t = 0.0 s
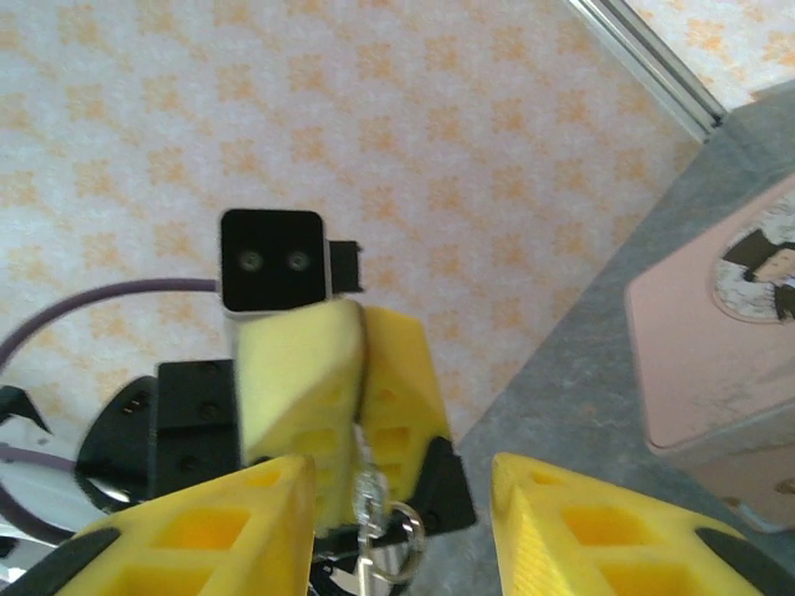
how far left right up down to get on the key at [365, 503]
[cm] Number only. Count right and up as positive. -0.9, -2.4
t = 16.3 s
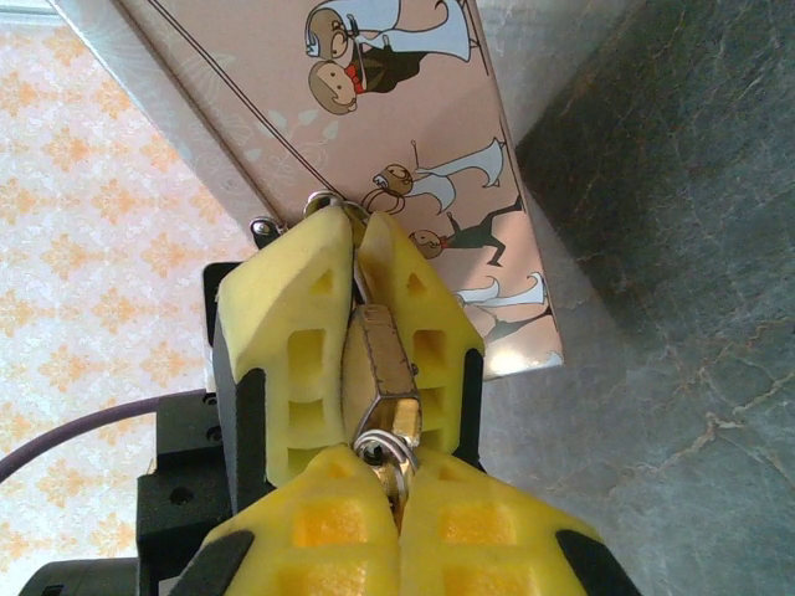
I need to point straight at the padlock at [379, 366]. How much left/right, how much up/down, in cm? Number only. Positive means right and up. -0.5, +2.3
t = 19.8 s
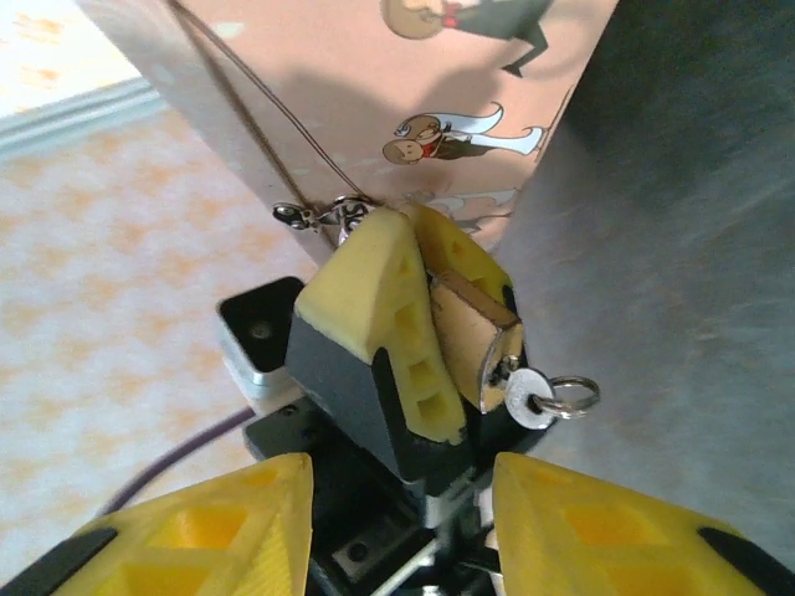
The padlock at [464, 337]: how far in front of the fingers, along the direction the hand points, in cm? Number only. 3.6
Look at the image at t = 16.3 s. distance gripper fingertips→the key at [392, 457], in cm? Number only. 1.2
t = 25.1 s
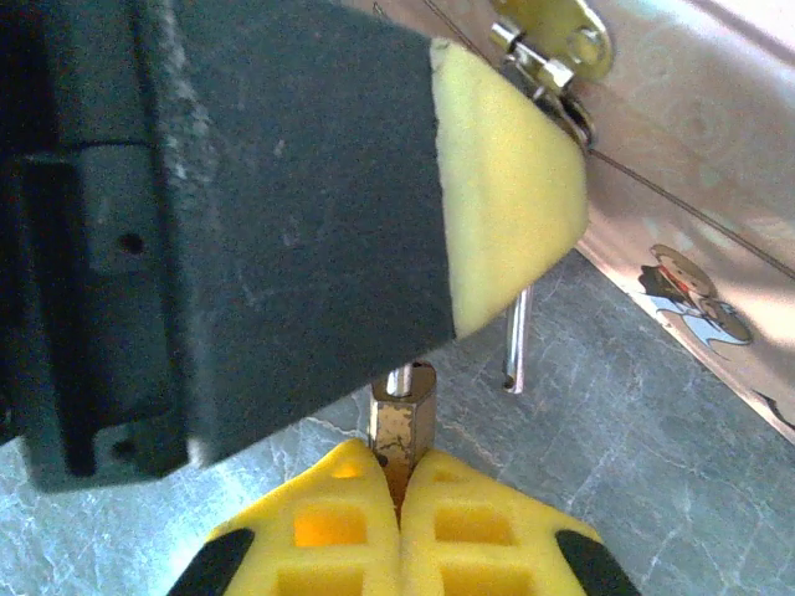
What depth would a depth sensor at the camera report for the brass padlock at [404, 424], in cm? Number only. 8.6
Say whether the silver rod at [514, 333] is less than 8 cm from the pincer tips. Yes
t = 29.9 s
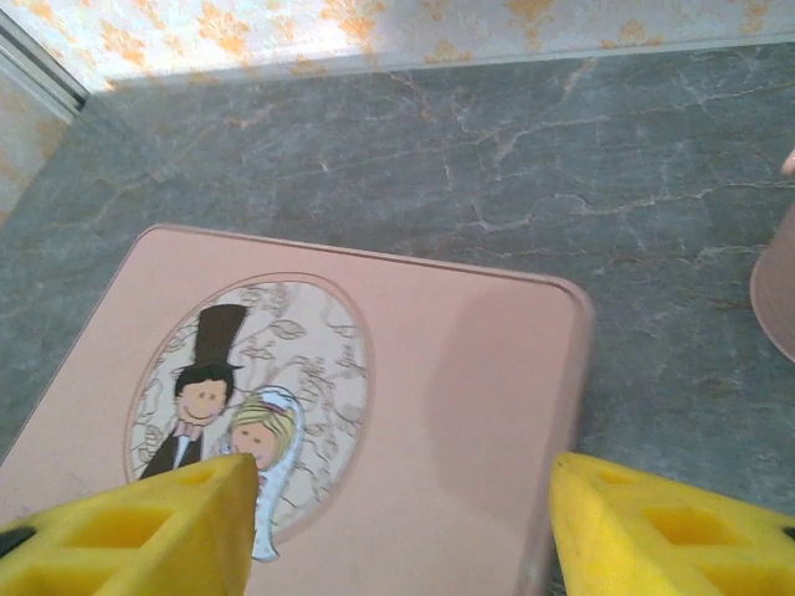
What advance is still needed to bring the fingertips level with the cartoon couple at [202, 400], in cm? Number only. 9.8
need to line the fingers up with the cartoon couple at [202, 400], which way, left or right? left
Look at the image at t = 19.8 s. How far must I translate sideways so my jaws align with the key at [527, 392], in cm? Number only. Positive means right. +3.0
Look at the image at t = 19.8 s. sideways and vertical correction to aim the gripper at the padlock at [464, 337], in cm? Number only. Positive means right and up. +1.5, +0.9
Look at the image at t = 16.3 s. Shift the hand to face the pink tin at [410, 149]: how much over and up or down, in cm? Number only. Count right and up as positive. +0.2, +5.2
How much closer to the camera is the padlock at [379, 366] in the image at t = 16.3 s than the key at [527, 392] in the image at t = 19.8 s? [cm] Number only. 3.0
